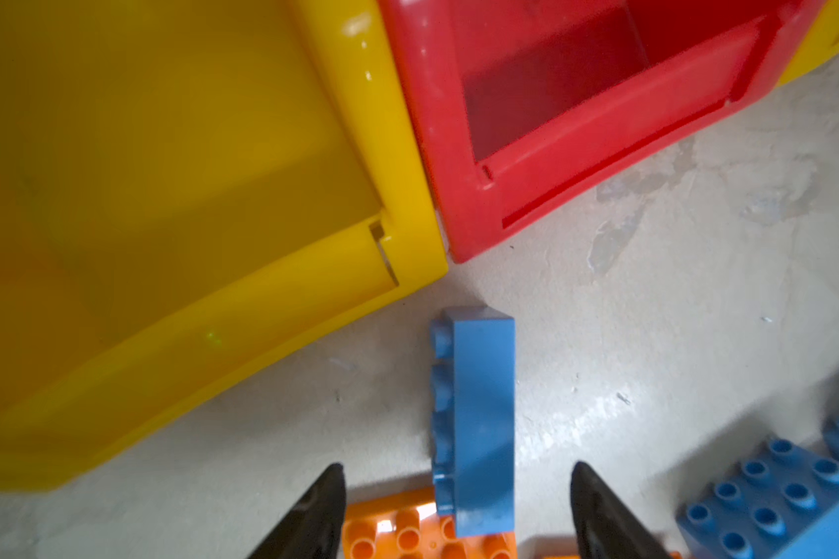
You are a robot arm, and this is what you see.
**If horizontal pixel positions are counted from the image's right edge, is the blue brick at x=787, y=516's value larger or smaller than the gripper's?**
smaller

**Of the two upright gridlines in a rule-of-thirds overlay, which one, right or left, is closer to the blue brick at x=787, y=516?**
right

